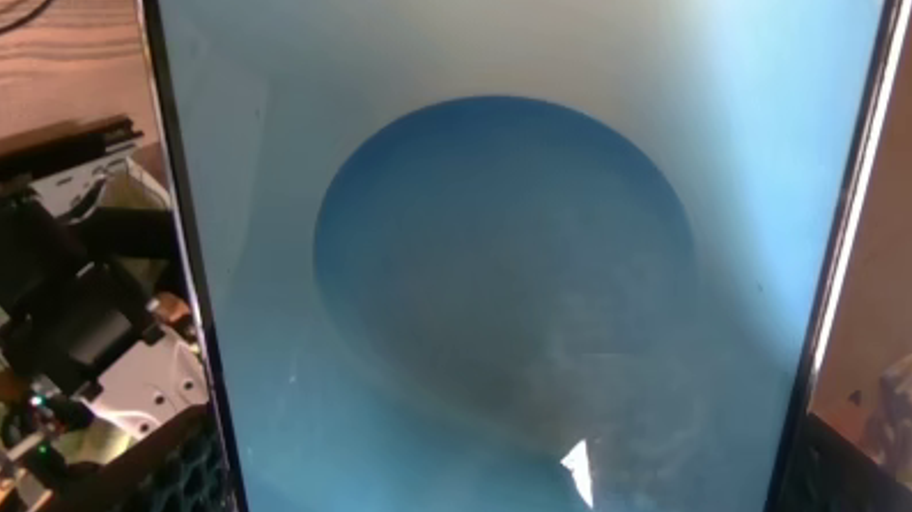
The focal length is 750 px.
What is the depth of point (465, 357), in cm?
8.3
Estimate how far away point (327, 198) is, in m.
0.077
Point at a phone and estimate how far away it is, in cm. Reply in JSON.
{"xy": [527, 8], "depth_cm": 6.8}
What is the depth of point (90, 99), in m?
0.536
